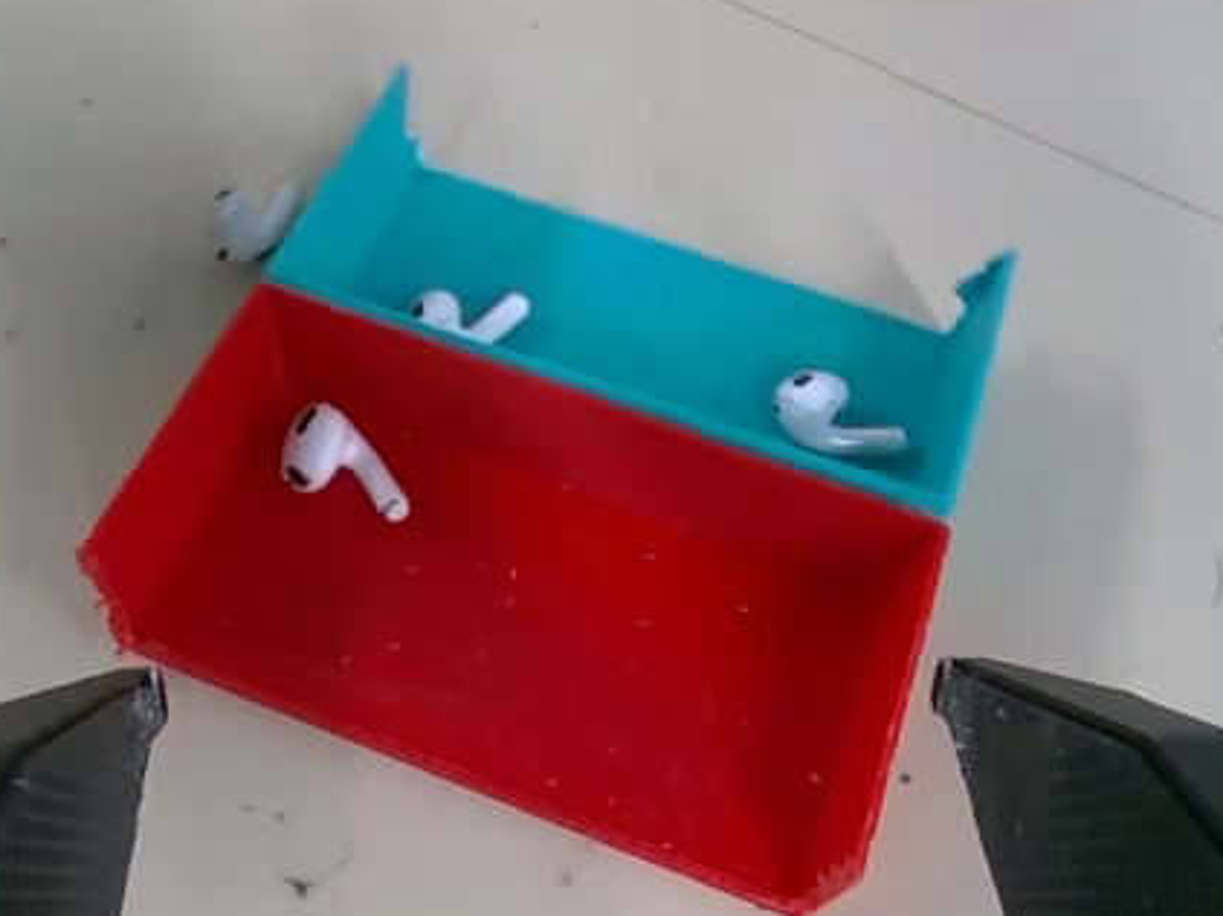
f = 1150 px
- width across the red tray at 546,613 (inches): 3.4
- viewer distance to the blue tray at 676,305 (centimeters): 29.8
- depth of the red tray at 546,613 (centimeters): 25.8
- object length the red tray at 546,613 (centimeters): 16.0
